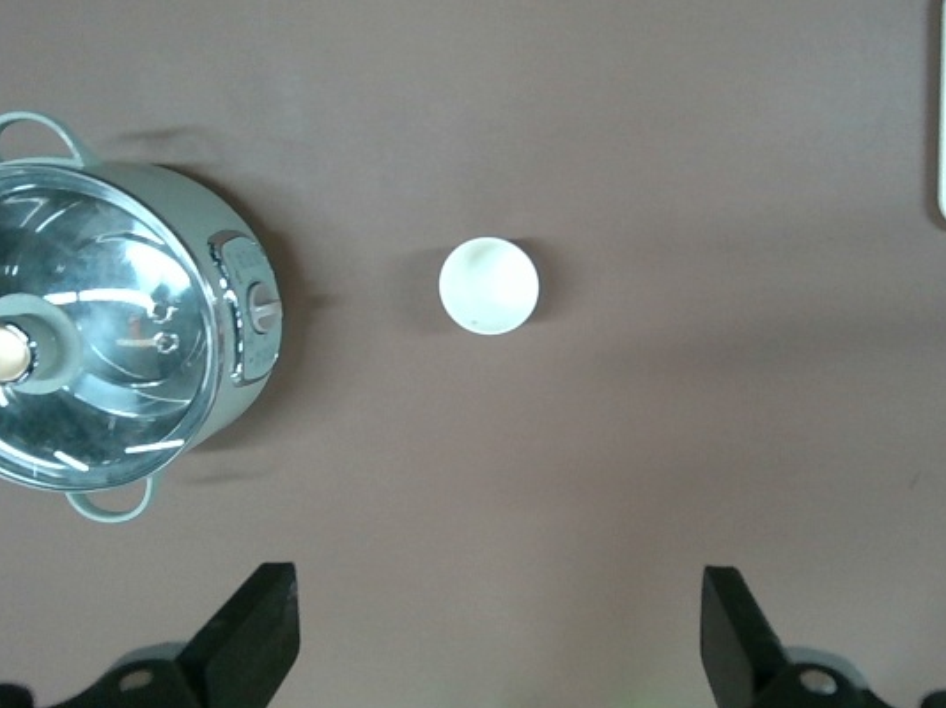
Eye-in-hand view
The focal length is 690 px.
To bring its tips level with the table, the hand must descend 47 cm.
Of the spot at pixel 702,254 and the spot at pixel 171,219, the spot at pixel 171,219 is higher.
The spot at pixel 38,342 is 18 cm above the table.
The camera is 62 cm above the table.
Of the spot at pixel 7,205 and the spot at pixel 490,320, the spot at pixel 490,320 is lower.
